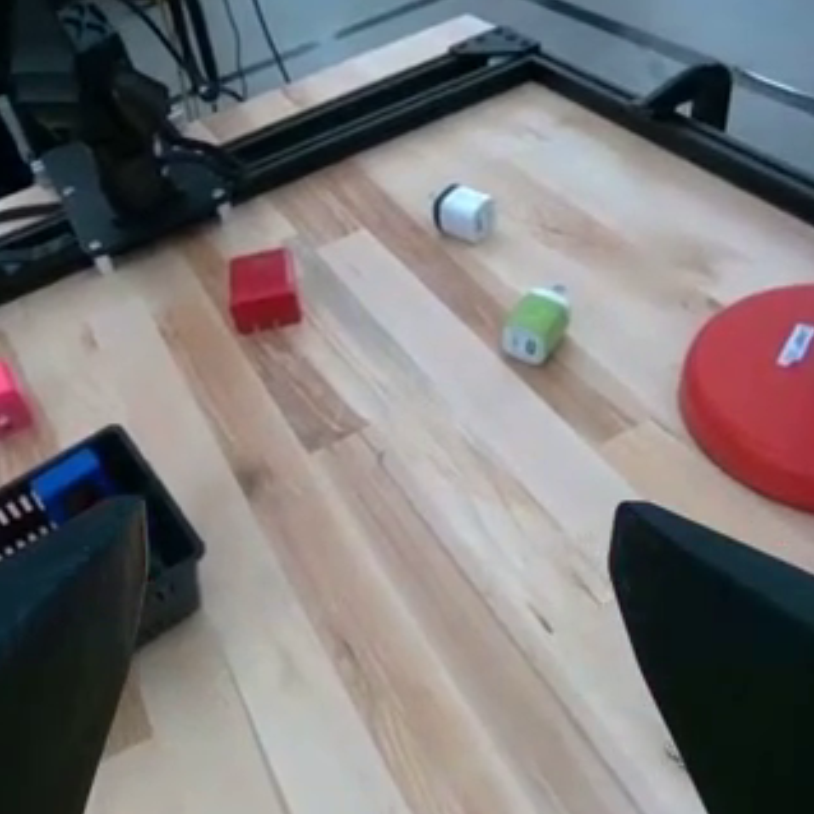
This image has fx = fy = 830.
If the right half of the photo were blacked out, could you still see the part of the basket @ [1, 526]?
Yes.

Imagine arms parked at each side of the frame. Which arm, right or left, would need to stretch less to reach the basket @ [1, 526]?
Left.

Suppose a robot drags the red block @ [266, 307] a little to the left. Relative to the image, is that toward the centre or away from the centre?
Away from the centre.

